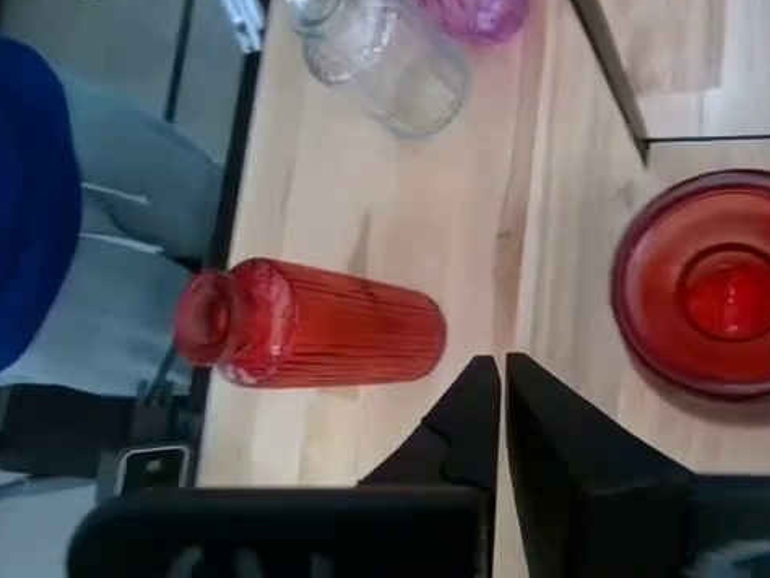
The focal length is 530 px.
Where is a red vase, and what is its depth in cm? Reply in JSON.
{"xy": [293, 325], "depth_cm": 20.0}
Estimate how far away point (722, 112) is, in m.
0.239
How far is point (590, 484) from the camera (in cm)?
5.8
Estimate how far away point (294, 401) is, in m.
0.338
